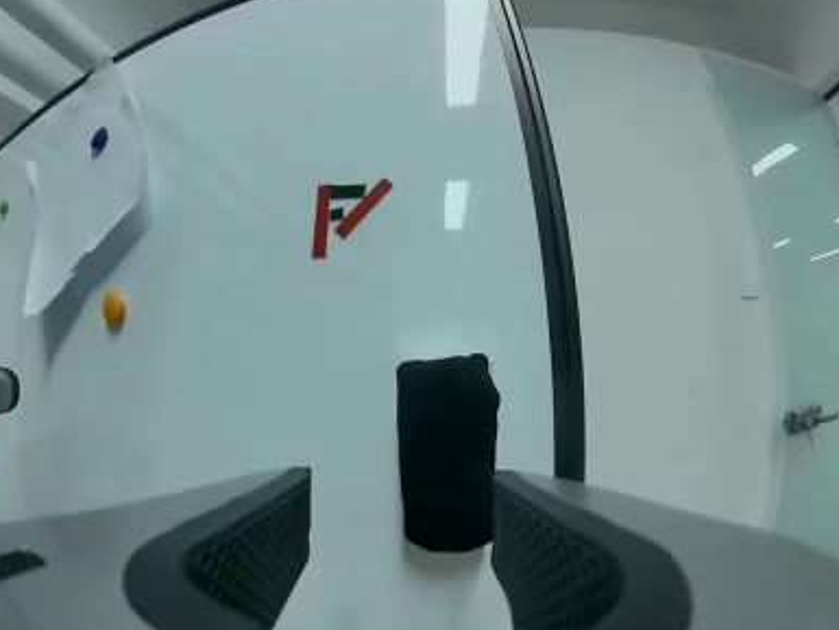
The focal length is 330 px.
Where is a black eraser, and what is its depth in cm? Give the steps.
Location: (447, 452)
Edge pixels: (399, 453), (495, 453)
Size in the image = 495 - 399 = 96 px
Physical size: about 5.8 cm
Distance from the camera = focal length * physical size / size in the image = 330 * 5.8 / 96 = 19.9 cm
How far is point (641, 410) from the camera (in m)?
0.787
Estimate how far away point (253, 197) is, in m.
0.245
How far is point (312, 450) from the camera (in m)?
0.210
